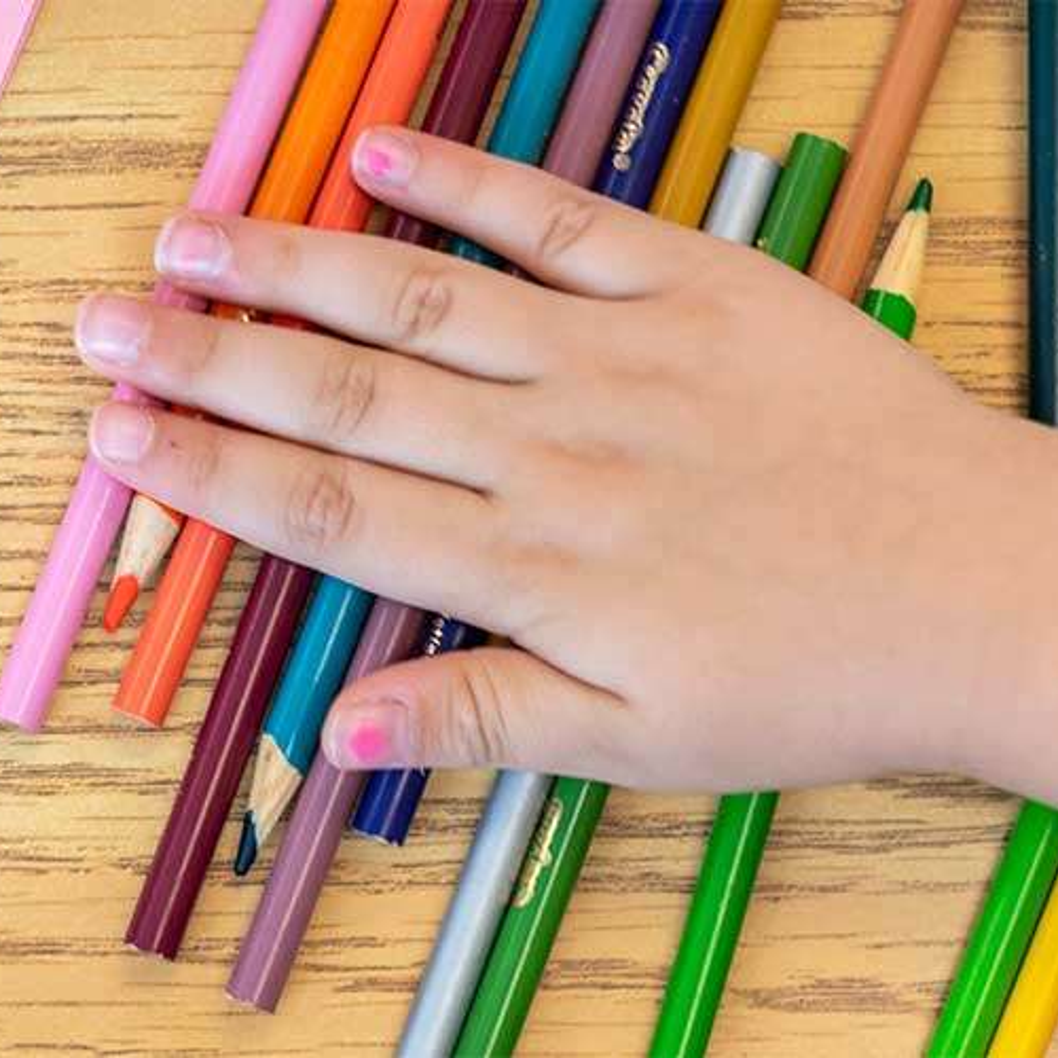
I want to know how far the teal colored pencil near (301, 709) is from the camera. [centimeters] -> 37.9 centimetres.
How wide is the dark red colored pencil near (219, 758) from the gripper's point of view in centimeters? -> Looks like 0.7 centimetres.
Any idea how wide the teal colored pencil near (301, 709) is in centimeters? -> 0.6 centimetres or so.
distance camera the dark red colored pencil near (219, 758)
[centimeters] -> I'd say 37.9 centimetres.
